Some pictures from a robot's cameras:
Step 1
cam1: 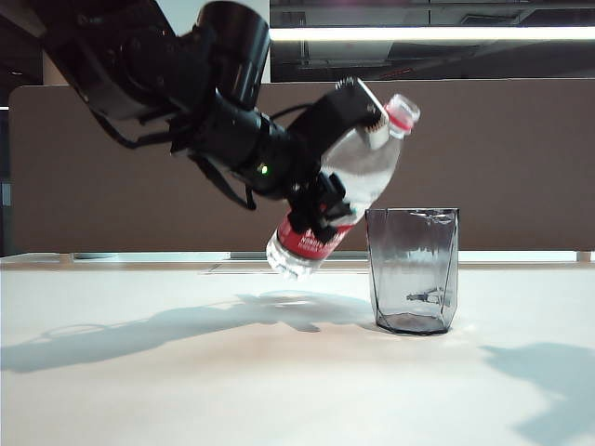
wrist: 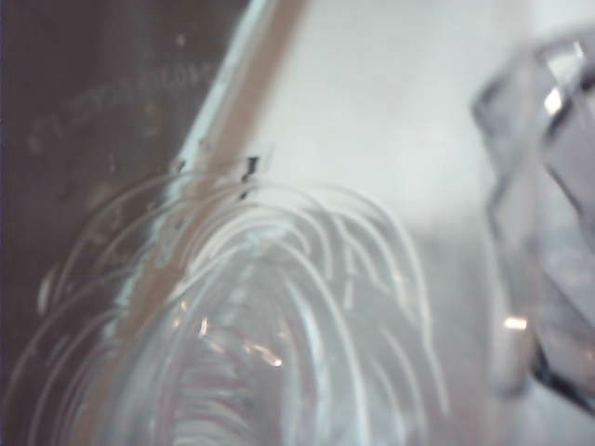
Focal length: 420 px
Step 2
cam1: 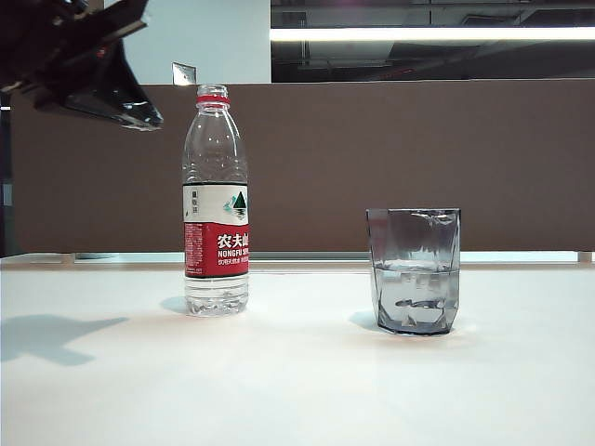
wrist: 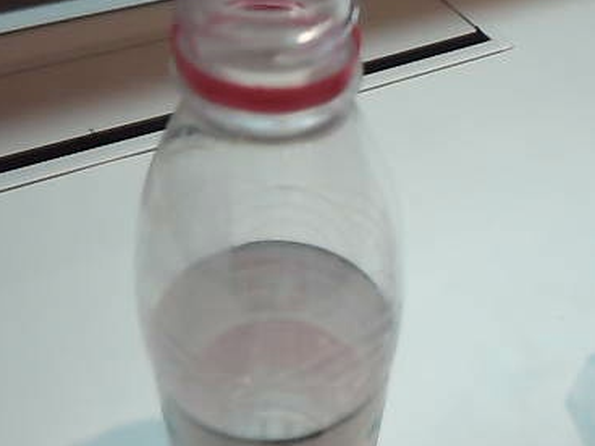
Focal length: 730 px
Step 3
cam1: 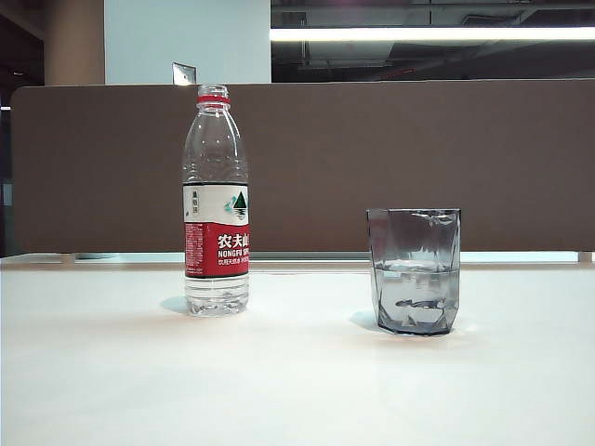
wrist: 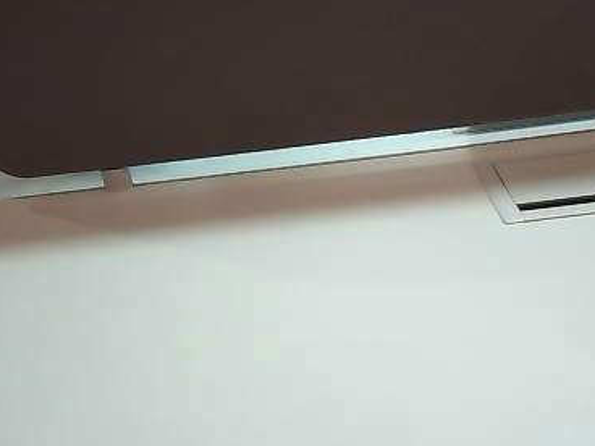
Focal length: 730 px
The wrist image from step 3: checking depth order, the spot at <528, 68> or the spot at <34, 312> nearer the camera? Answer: Closer: the spot at <34, 312>
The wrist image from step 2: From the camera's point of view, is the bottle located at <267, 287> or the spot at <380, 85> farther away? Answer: That would be the spot at <380, 85>.
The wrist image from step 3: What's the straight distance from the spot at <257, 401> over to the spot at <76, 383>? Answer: Approximately 10.6 cm.
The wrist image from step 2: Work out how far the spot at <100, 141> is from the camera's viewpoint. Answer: Somewhere near 45.1 cm.
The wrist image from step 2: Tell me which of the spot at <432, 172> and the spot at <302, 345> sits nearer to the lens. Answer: The spot at <302, 345> is closer to the camera.
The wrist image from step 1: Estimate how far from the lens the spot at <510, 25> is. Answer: It's roughly 23.9 cm from the lens.
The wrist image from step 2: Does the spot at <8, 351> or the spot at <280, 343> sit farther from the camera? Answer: The spot at <8, 351> is the more distant one.
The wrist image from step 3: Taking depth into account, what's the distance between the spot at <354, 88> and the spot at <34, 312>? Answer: I'd say 30.4 cm.
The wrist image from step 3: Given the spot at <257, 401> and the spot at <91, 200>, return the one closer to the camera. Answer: Going with the spot at <257, 401>.
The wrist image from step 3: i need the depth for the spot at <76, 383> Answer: Roughly 40.3 cm.
